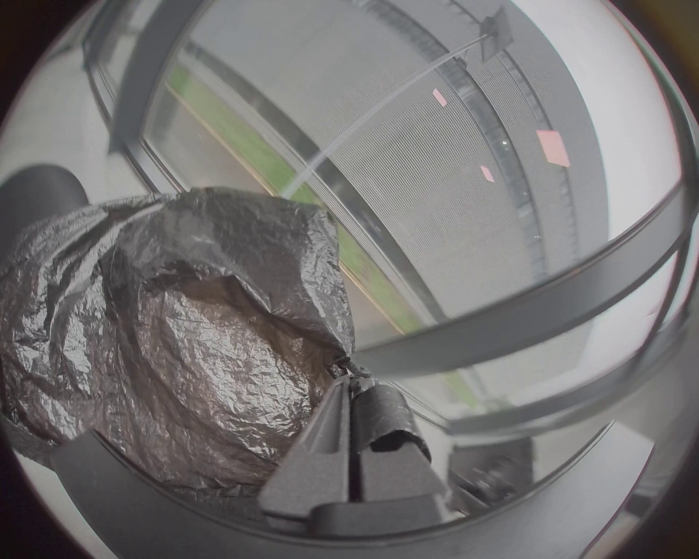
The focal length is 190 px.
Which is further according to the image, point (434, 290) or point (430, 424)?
point (430, 424)

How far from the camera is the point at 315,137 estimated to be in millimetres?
386

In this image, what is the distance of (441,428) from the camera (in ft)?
4.377

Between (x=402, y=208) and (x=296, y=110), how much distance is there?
0.364 meters

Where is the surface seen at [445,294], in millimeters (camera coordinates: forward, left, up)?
(572, -309, -45)

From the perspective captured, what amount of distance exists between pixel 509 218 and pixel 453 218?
5.93 inches

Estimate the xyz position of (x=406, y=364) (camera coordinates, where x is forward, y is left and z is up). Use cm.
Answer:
(64.5, -20.8, -30.6)

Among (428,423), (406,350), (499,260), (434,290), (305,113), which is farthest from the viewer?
(428,423)

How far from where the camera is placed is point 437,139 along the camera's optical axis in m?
0.331

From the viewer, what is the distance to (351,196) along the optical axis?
0.466 metres

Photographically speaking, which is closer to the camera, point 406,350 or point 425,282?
point 425,282

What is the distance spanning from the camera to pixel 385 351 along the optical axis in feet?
2.491

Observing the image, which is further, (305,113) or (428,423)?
(428,423)

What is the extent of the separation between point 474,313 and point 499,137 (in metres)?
0.536

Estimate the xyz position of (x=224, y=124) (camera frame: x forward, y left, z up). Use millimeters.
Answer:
(385, 362, 452)

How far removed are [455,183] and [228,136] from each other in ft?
2.067

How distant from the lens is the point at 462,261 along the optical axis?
0.489 meters

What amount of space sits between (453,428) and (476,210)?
6.375ft

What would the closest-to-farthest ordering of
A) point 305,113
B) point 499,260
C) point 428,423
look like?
1. point 305,113
2. point 499,260
3. point 428,423

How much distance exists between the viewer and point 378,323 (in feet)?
2.386

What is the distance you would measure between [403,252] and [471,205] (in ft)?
0.722

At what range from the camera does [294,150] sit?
412 mm

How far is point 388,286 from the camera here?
0.611 m
